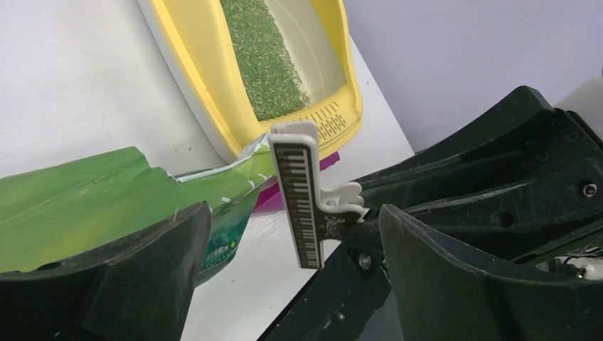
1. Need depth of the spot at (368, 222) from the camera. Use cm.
16.9 centimeters
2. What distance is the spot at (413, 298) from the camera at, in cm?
9.7 centimeters
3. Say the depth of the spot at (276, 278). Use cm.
43.9 centimeters
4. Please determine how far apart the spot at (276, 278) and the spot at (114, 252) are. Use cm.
37.7 centimeters
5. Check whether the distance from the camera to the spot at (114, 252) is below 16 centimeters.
Yes
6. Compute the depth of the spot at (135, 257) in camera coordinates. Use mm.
82 millimeters
